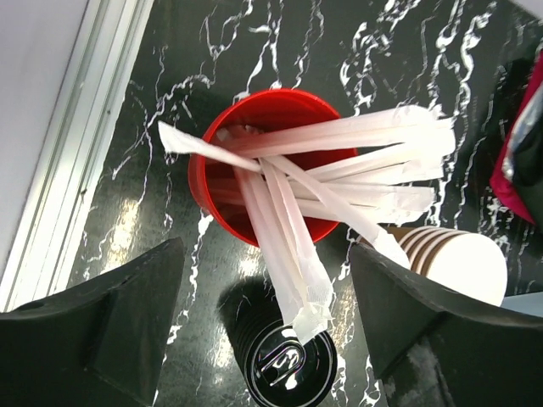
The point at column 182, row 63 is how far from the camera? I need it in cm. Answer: 33.2
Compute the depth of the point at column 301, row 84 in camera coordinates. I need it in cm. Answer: 37.0
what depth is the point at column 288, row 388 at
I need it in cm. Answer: 31.5
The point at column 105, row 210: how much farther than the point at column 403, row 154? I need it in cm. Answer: 13.1
